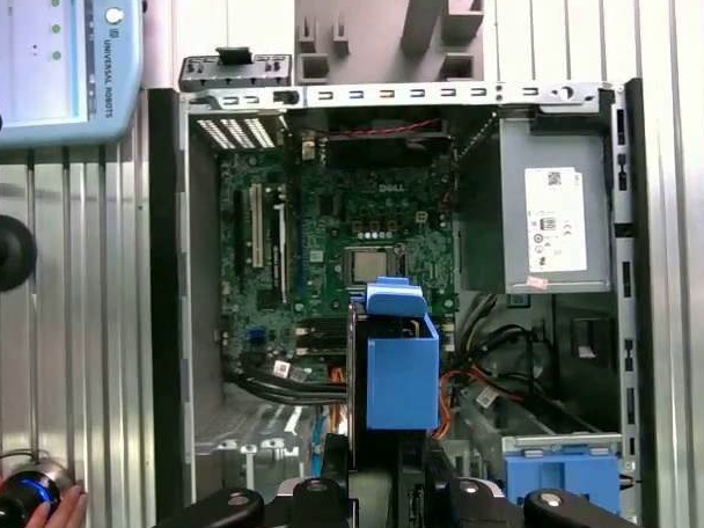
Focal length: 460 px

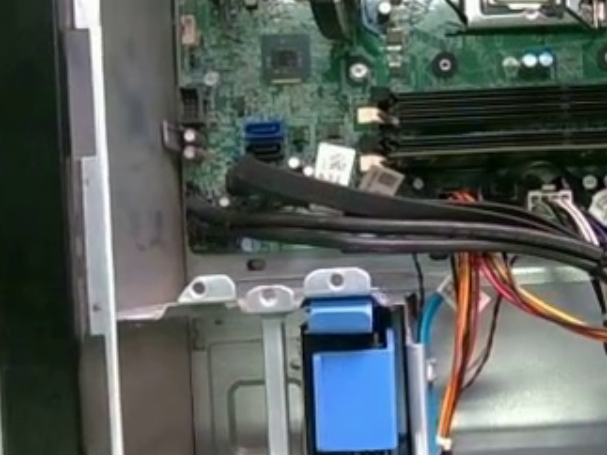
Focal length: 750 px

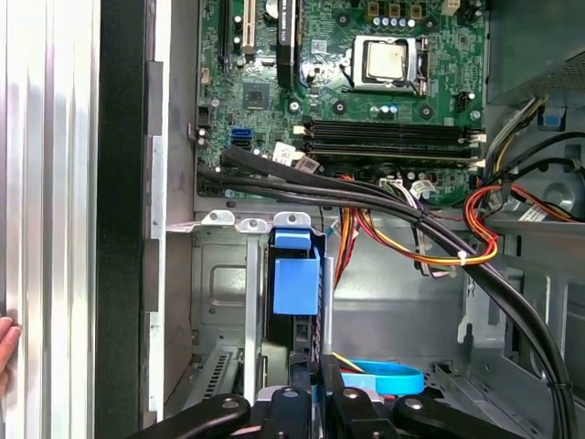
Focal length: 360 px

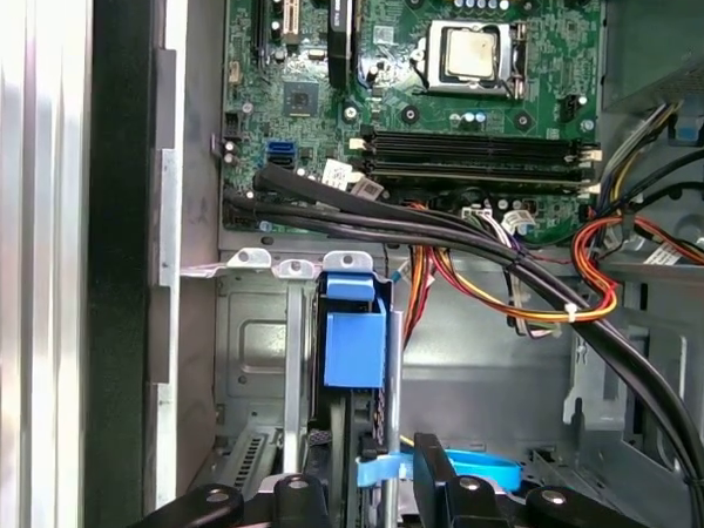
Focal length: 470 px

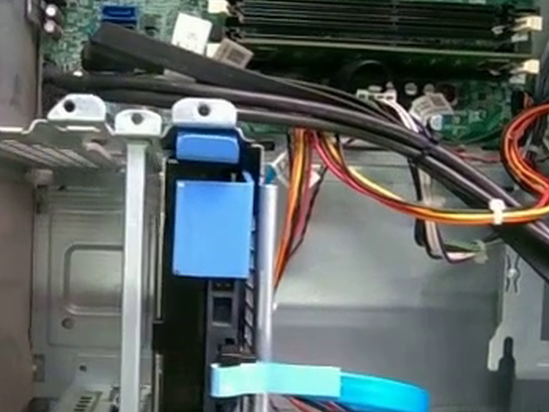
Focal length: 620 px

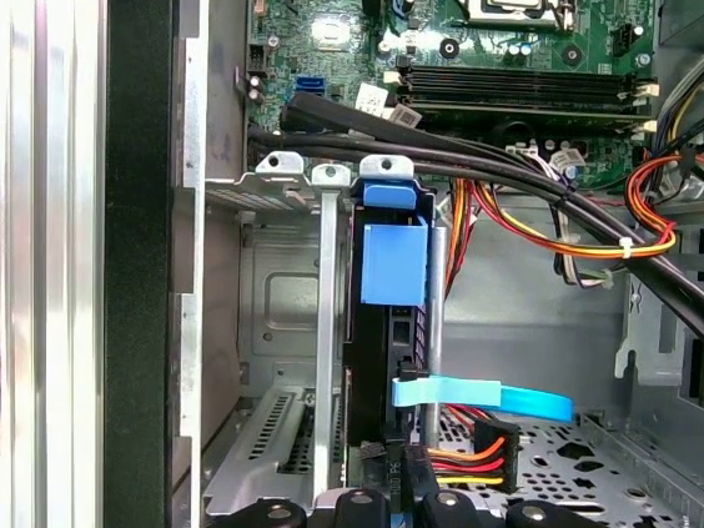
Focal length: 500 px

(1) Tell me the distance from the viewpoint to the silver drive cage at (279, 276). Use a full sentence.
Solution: The scene depth at the silver drive cage at (279, 276) is 31.3 cm.
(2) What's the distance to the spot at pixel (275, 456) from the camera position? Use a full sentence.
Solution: In camera coordinates, the spot at pixel (275, 456) has a depth of 21.1 cm.
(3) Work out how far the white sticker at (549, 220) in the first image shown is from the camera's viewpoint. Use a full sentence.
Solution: Looking through the camera, the white sticker at (549, 220) in the first image shown is about 33.9 cm away.
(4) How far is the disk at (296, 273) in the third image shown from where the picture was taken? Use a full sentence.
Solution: From the lens, the disk at (296, 273) in the third image shown is about 16.8 cm away.
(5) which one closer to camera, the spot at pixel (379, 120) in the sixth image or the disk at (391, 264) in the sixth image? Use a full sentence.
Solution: Between the disk at (391, 264) in the sixth image and the spot at pixel (379, 120) in the sixth image, the nearer to the camera turns out to be the disk at (391, 264) in the sixth image.
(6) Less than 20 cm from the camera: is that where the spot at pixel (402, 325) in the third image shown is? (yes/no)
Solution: No.
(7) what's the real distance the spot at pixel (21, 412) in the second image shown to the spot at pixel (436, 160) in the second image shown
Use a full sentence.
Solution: As the crow flies, the spot at pixel (21, 412) in the second image shown to the spot at pixel (436, 160) in the second image shown is 18.9 cm.
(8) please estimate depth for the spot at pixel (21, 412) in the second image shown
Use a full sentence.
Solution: Measured from the camera, the spot at pixel (21, 412) in the second image shown is 18.4 cm away.
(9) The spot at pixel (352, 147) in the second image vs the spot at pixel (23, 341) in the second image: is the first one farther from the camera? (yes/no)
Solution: Yes.
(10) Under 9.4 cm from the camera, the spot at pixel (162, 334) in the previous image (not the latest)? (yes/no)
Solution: No.
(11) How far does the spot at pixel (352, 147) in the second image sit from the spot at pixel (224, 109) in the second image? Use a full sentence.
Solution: Going straight from the spot at pixel (224, 109) in the second image to the spot at pixel (352, 147) in the second image covers 6.0 cm.
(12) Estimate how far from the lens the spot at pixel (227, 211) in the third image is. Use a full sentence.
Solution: The camera is separated from the spot at pixel (227, 211) in the third image by 16.5 cm.
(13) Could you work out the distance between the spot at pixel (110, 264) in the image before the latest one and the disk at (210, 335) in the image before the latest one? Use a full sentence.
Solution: The direct distance between the spot at pixel (110, 264) in the image before the latest one and the disk at (210, 335) in the image before the latest one works out to 15.6 cm.
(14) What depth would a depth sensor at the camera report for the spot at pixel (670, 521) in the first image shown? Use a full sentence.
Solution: The spot at pixel (670, 521) in the first image shown has a depth from the camera of 48.5 cm.
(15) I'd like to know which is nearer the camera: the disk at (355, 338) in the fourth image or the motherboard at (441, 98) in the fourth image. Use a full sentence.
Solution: Comparing the disk at (355, 338) in the fourth image with the motherboard at (441, 98) in the fourth image, the nearer to the camera is the disk.
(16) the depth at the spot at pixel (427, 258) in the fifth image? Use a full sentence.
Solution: Seen from the camera, the spot at pixel (427, 258) in the fifth image lies at a depth of 34.1 cm.
